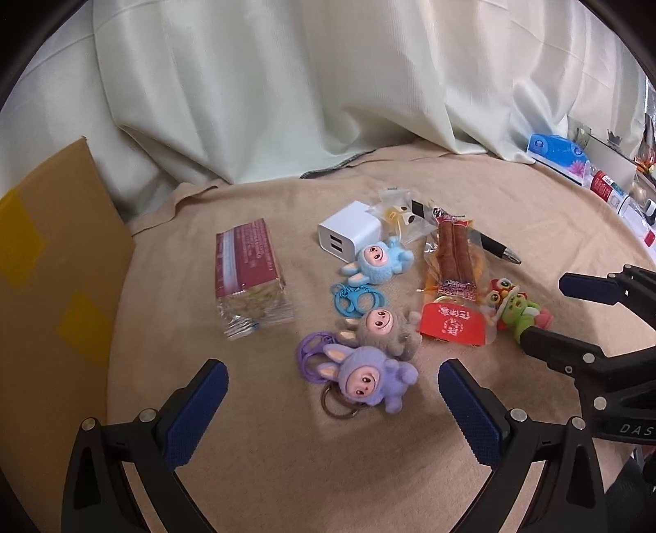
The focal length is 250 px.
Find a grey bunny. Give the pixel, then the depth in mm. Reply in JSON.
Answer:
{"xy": [385, 328], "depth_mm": 130}

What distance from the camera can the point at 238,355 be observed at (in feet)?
0.49

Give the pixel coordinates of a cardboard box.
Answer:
[53,267]

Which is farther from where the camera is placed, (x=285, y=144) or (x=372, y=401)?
(x=285, y=144)

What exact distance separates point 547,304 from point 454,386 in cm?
13.8

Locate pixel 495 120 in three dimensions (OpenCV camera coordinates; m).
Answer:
(0.269, -0.271, 0.283)

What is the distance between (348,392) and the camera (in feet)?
0.37

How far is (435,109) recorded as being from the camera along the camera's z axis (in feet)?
0.81

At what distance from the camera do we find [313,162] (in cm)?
31.6

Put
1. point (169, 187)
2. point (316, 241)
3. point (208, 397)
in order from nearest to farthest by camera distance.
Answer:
1. point (208, 397)
2. point (316, 241)
3. point (169, 187)

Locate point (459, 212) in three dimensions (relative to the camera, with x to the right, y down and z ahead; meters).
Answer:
(0.129, -0.074, 0.225)

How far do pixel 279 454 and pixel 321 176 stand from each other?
292 millimetres

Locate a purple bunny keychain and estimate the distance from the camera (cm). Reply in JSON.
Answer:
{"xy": [369, 376], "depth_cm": 10.9}

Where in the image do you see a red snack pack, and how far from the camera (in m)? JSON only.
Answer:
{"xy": [250, 270], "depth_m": 0.146}

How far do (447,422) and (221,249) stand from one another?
0.18 metres

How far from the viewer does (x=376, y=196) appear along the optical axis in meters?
0.25

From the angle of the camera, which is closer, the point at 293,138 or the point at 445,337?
the point at 445,337

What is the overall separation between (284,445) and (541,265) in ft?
0.82

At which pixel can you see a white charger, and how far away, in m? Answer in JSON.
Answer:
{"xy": [349, 238], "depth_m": 0.176}

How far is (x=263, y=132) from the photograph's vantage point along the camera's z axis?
10.78 inches

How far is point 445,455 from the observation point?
0.10 metres

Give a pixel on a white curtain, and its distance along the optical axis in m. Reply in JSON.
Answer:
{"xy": [286, 82], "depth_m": 0.239}

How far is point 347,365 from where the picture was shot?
0.12 metres
